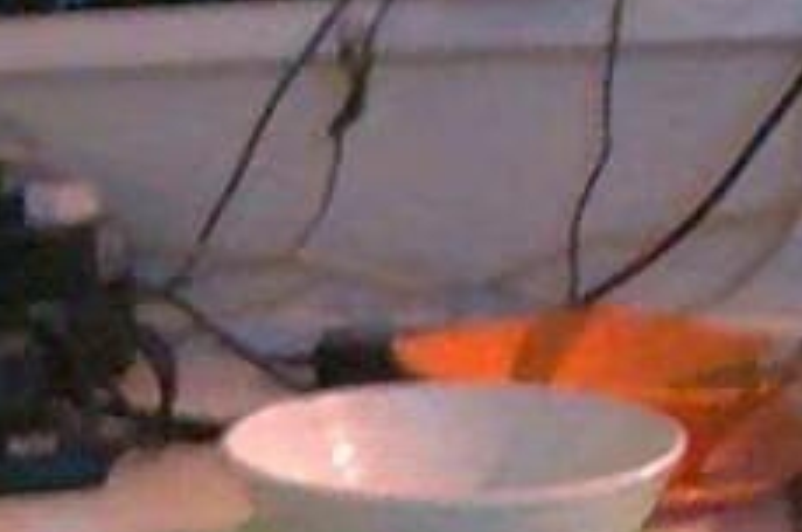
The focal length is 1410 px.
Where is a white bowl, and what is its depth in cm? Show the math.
Position in the image: (453, 502)
Edges: (260, 514), (646, 514)
Span in the image = 646 − 260 = 386 px
True span ≈ 12.5 cm
Distance = focal length × true span / span in the image = 1410 × 12.5 / 386 = 45.7 cm
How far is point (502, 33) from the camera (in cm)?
83.5
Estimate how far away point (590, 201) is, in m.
0.850
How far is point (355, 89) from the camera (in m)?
0.875
